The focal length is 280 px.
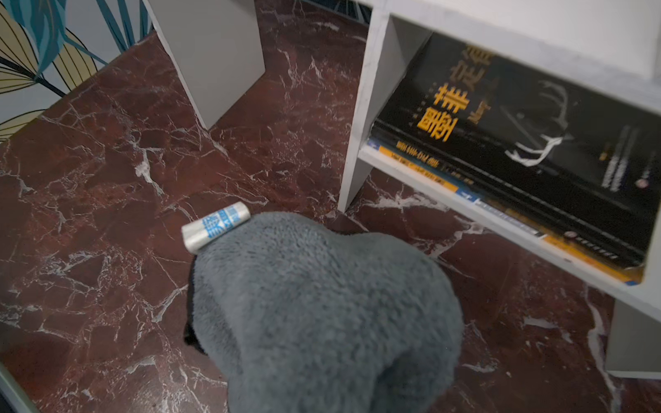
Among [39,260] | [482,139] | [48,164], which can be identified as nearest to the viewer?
[482,139]

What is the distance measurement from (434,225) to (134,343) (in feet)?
1.253

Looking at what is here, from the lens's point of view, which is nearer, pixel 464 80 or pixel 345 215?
pixel 464 80

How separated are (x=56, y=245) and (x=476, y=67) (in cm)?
52.1

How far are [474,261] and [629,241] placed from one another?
152 mm

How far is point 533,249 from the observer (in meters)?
0.240

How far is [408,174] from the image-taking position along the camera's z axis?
25.8 cm

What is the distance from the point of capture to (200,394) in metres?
0.271

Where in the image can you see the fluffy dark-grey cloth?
(325, 323)

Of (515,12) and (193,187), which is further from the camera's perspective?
(193,187)

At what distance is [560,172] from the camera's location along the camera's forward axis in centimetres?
23.4

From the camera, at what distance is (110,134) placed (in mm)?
411

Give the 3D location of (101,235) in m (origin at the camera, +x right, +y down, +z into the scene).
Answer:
(-0.302, 0.036, 0.338)

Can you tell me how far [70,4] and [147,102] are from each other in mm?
210

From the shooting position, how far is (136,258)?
1.078ft

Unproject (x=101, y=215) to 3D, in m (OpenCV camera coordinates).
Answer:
(-0.311, 0.011, 0.351)

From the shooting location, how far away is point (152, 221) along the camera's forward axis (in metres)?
0.352

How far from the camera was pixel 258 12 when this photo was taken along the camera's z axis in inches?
22.19
